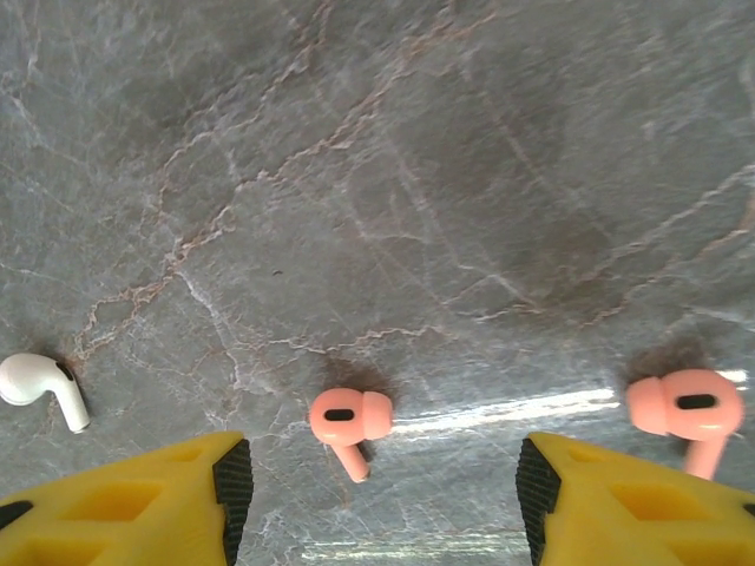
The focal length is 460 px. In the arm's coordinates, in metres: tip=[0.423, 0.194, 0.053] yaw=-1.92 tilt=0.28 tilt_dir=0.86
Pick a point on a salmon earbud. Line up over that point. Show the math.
Salmon earbud: pixel (348, 420)
Spot straight below the gripper: (416, 367)
Offset right in the picture ~ -0.015 m
Offset up in the picture ~ -0.011 m
Picture right, in the arm's axes = (cos(yaw), sin(yaw)) = (cos(-1.92), sin(-1.92)) = (-0.342, -0.940)
Picture up, in the arm's axes = (-sin(yaw), cos(yaw)) = (0.940, -0.342)
Move = offset right * picture right + offset up * picture up = -0.015 * (-0.342, -0.940) + (-0.011) * (0.940, -0.342) = (-0.005, 0.018) m
New position = tip + move = (0.423, 0.194) + (-0.005, 0.018) = (0.418, 0.212) m
Length of the move = sqrt((-0.005)**2 + 0.018**2) = 0.019 m
Already lined up (within 0.02 m)? 0.019 < 0.02, so yes
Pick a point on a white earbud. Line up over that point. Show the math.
White earbud: pixel (34, 380)
Spot straight below the gripper: (416, 367)
Offset right in the picture ~ -0.120 m
Offset up in the picture ~ -0.015 m
Picture right, in the arm's axes = (cos(yaw), sin(yaw)) = (cos(-1.92), sin(-1.92)) = (-0.342, -0.940)
Picture up, in the arm's axes = (-sin(yaw), cos(yaw)) = (0.940, -0.342)
Move = offset right * picture right + offset up * picture up = -0.120 * (-0.342, -0.940) + (-0.015) * (0.940, -0.342) = (0.027, 0.118) m
New position = tip + move = (0.423, 0.194) + (0.027, 0.118) = (0.450, 0.312) m
Length of the move = sqrt(0.027**2 + 0.118**2) = 0.121 m
Already lined up (within 0.02 m)? 0.121 >= 0.02, so no
